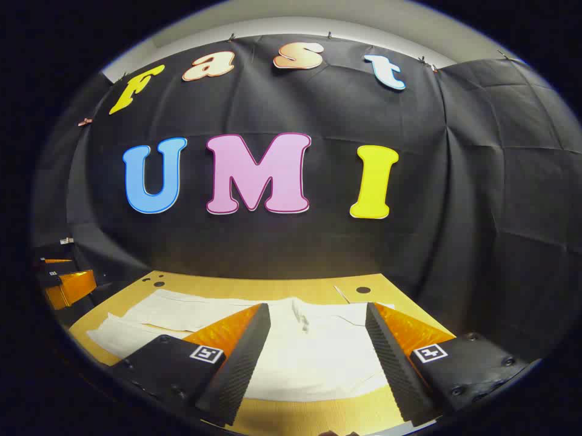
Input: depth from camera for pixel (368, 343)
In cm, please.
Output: Depth: 34.6 centimeters.
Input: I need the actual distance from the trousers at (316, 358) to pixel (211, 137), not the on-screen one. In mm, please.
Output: It's about 794 millimeters.
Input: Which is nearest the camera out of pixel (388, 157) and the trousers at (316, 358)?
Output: The trousers at (316, 358) is the nearer one.
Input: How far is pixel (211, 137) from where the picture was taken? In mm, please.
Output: Estimated at 594 millimeters.
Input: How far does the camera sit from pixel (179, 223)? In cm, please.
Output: The camera is 67.6 centimeters from pixel (179, 223).
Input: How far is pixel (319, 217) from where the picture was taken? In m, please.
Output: About 0.693 meters.
